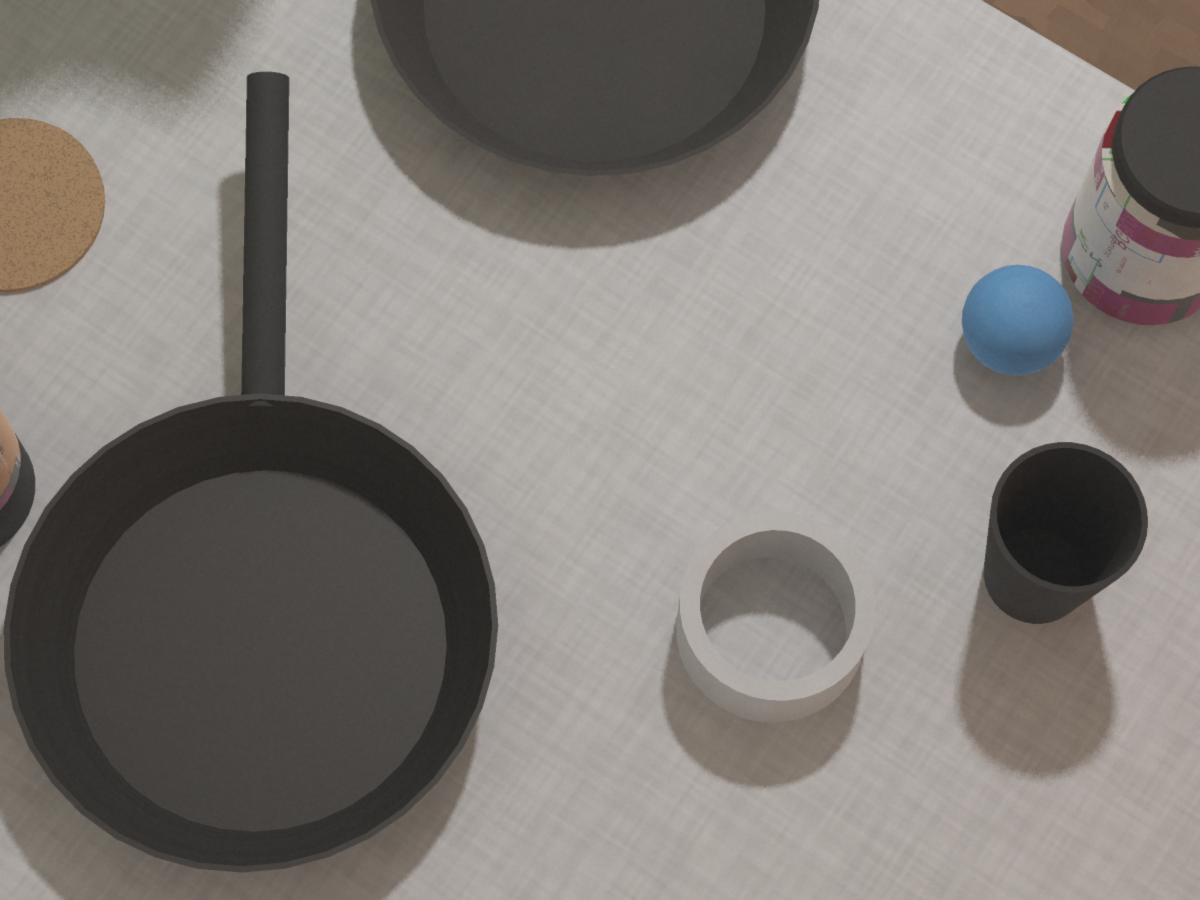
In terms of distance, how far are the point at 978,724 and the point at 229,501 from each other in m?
0.39

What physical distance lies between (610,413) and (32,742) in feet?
1.10

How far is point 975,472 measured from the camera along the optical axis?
136.8 cm

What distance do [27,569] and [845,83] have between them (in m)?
0.51

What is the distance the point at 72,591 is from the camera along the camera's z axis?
4.363 ft

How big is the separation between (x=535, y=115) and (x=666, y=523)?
9.34 inches

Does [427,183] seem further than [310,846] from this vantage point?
Yes

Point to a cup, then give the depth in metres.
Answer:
(1061, 530), 1.347 metres

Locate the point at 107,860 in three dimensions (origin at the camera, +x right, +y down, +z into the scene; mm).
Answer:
(-241, 201, 1300)

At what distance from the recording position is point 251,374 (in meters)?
1.33

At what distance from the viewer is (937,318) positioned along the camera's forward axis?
4.575ft

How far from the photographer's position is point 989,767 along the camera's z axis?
4.325 ft

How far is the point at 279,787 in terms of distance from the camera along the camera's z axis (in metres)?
1.31

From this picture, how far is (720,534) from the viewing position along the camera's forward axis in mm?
1305

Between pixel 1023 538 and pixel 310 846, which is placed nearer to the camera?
pixel 310 846

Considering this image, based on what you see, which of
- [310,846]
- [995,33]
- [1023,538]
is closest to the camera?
[310,846]

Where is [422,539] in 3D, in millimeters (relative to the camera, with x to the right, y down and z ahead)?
(-90, 45, 1342)

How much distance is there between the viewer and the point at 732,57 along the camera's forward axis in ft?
4.72
